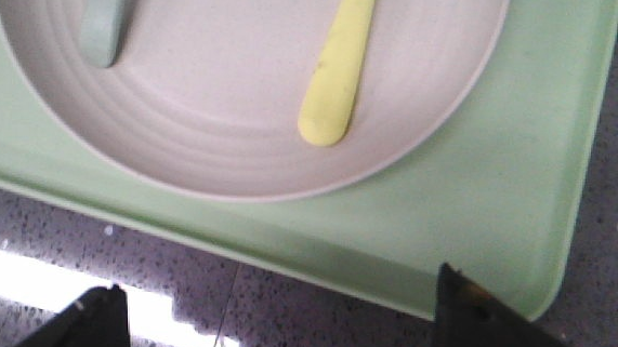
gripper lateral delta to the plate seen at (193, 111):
3.9 centimetres to the left
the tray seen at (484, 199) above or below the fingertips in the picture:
above
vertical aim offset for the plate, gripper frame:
1.2 centimetres up
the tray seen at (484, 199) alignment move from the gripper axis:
9.4 centimetres to the right, 2.5 centimetres down
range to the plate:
24.9 centimetres
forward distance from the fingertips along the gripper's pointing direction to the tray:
12.7 centimetres
